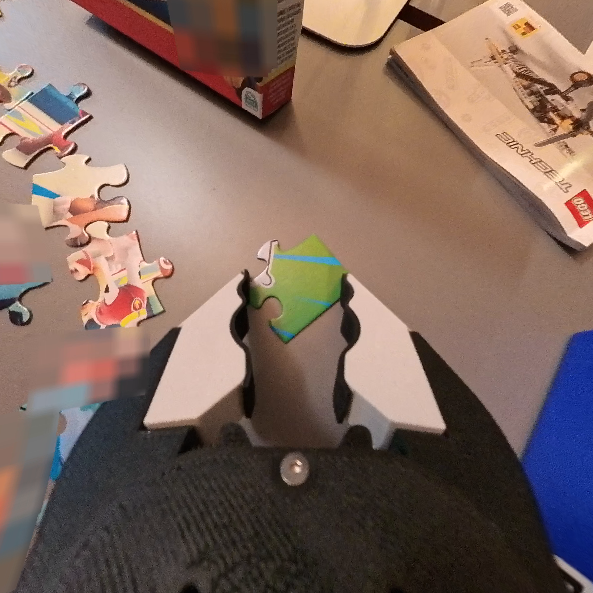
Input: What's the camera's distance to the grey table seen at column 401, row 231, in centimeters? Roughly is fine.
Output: It's about 17 cm away.
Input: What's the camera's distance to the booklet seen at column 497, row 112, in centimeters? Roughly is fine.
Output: It's about 18 cm away.
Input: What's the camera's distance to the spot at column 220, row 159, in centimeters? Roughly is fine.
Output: It's about 17 cm away.
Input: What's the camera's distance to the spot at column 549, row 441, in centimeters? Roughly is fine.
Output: It's about 13 cm away.
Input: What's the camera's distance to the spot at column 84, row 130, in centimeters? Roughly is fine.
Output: It's about 18 cm away.
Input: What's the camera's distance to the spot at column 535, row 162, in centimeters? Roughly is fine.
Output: It's about 17 cm away.
